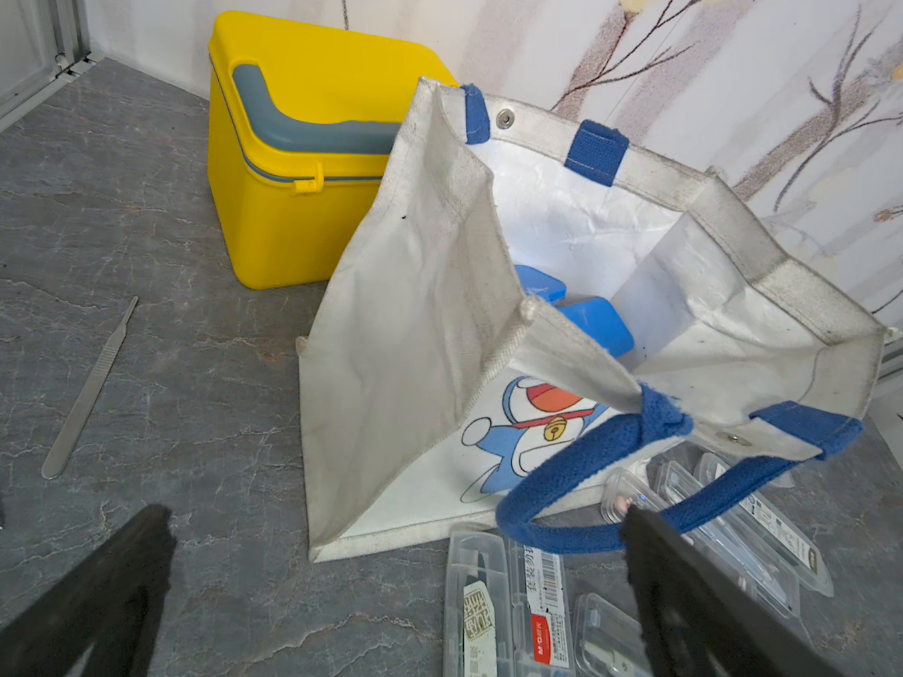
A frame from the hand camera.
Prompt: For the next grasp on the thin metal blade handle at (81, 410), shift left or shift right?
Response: left

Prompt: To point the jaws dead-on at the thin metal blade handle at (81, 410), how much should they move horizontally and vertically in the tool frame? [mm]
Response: left 197 millimetres, down 109 millimetres

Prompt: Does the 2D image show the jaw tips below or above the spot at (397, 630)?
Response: above

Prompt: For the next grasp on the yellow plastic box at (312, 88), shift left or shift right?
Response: left

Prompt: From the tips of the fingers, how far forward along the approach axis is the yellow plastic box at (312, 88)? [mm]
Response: about 272 millimetres

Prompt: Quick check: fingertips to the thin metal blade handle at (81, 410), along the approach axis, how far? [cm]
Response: about 15.1 centimetres

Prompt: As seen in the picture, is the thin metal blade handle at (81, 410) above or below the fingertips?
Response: above

